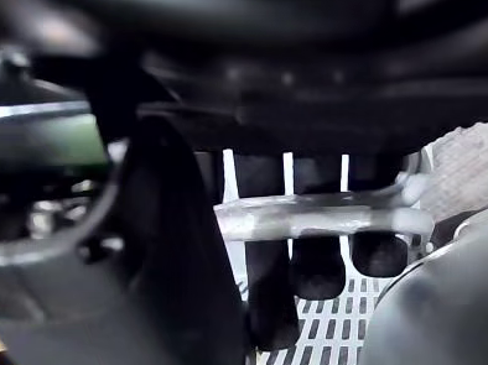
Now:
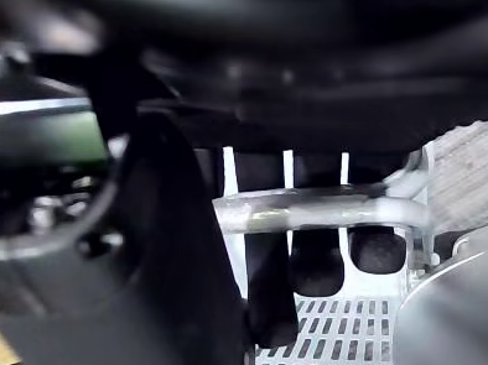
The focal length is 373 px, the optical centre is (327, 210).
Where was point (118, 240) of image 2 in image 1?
on the gripper
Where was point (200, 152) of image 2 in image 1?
on the gripper
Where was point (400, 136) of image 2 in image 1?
on the gripper
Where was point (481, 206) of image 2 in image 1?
out of view
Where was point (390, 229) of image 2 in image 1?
on the gripper
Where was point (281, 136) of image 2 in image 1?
on the gripper
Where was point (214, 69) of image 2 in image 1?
on the gripper
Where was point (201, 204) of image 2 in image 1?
on the gripper
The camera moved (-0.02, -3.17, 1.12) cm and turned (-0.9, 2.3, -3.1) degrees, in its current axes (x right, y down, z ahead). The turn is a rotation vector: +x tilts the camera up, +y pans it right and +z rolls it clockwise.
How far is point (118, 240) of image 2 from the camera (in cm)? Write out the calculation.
Match in image 1: it moves with the camera, so can't triangulate
Depth: about 4.6 cm
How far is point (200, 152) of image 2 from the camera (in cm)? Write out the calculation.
Match in image 1: it moves with the camera, so can't triangulate
Depth: about 8.2 cm
